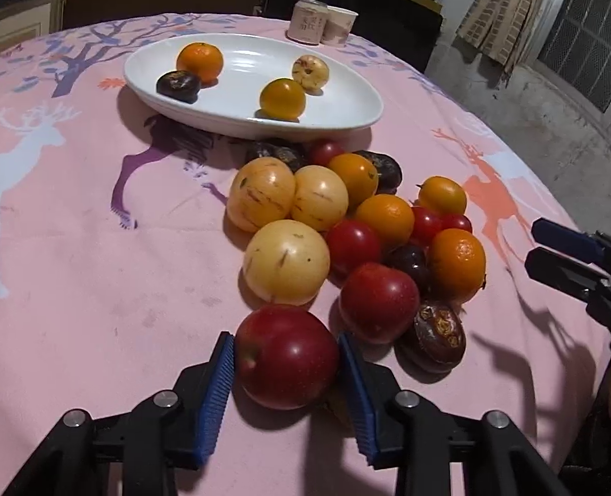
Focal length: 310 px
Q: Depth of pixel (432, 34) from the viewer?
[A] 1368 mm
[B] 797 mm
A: [A]
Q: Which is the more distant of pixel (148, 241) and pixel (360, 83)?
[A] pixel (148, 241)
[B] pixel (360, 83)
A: [B]
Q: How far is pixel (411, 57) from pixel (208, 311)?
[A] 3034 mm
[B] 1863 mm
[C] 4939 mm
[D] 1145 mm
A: [B]
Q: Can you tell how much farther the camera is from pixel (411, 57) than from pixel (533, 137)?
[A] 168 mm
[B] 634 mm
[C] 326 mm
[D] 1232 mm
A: [C]
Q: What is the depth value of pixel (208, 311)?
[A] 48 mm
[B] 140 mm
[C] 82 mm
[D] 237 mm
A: [B]
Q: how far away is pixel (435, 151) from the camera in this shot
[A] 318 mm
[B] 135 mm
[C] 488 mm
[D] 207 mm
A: [A]
